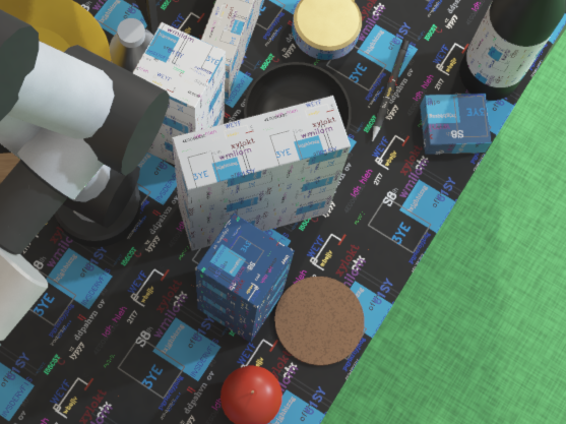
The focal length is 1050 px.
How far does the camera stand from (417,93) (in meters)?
1.315

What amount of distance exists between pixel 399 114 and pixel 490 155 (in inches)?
27.84

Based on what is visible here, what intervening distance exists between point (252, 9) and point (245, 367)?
422 mm

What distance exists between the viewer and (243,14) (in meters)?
1.230

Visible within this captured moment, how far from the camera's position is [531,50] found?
1188mm

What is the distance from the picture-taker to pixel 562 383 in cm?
184.9

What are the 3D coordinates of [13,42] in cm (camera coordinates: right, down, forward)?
(-17.3, -10.9, 67.4)

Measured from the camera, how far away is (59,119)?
0.779 metres

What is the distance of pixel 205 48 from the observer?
42.86 inches

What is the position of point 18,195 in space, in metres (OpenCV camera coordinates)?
(-0.209, -0.013, 0.831)

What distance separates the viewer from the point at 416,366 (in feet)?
6.041

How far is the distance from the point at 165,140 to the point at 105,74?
376 mm

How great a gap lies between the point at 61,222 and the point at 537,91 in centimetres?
112.4

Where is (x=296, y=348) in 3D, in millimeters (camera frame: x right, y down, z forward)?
(15, 155, 1205)

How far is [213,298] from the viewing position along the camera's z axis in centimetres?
111.1

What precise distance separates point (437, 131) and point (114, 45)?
395 mm

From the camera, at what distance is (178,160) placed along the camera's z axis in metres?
1.038
